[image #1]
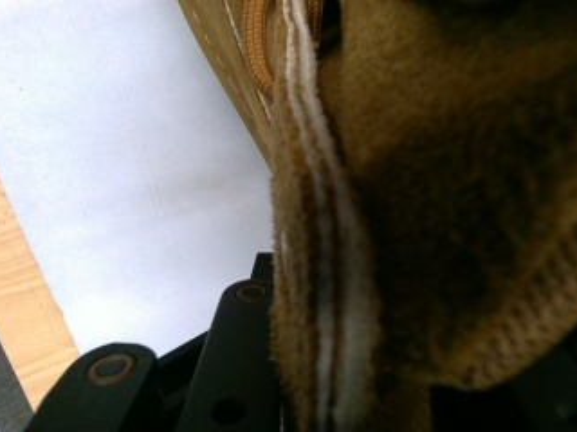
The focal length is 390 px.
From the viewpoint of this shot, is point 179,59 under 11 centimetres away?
no

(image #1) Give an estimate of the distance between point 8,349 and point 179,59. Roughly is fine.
17 centimetres

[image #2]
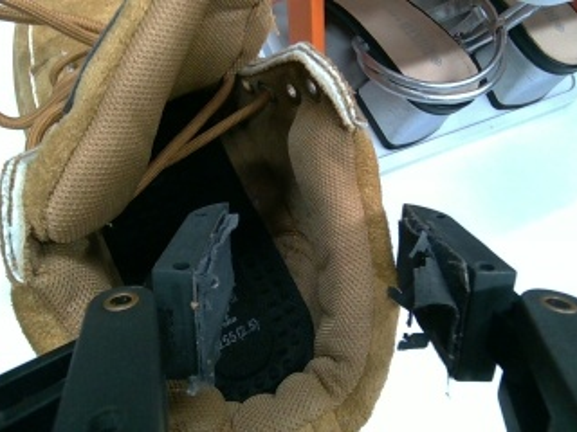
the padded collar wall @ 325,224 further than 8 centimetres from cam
yes

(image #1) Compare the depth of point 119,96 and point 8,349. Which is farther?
point 8,349

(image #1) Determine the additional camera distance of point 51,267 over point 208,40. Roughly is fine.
4 centimetres

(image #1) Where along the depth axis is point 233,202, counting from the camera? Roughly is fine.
18 centimetres

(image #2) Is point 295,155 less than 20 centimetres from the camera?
yes

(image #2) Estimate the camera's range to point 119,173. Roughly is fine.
9 centimetres

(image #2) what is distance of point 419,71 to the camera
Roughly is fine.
22 centimetres

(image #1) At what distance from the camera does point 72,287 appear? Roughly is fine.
19 centimetres

